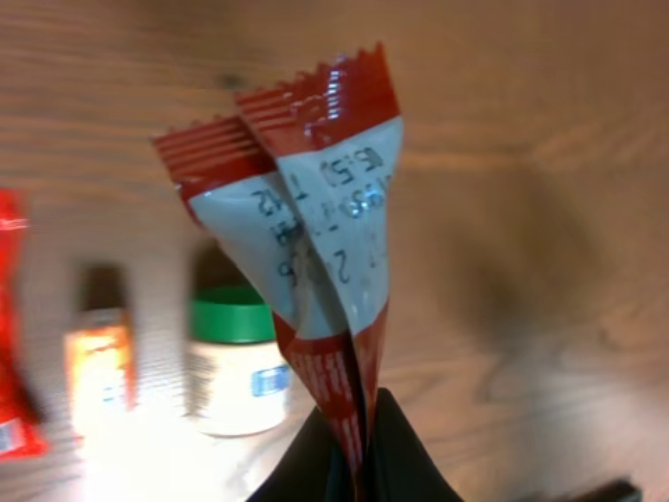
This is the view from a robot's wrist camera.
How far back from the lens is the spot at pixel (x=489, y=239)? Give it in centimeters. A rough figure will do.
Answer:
41
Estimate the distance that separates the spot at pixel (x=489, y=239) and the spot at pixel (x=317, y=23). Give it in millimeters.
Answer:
235
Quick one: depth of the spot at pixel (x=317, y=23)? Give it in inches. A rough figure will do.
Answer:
13
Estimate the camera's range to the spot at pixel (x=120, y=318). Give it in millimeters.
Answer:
298
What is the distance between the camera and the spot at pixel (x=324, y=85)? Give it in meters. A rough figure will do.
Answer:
0.07
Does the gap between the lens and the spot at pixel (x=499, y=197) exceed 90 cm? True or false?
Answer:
False
